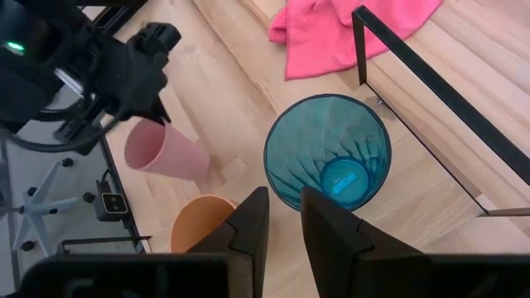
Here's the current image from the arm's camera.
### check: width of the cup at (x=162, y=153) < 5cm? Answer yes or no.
No.

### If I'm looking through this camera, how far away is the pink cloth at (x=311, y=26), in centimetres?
That's 45.1cm.

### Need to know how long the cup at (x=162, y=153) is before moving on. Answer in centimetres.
Around 13.5cm, longest side.

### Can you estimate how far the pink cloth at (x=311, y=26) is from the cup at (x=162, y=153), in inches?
Estimated: 12.5in.

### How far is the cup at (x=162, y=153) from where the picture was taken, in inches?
The camera is 13.9in from the cup at (x=162, y=153).

